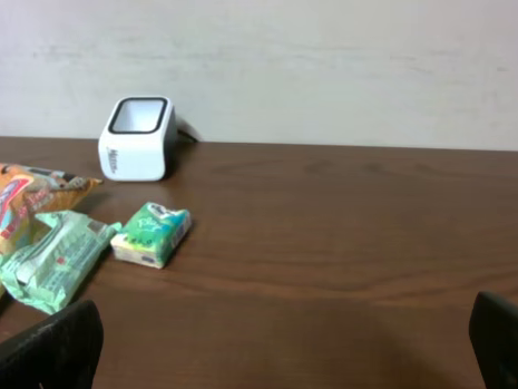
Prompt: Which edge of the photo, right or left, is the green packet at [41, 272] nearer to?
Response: left

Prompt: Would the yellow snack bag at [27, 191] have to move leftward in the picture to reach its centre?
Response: no

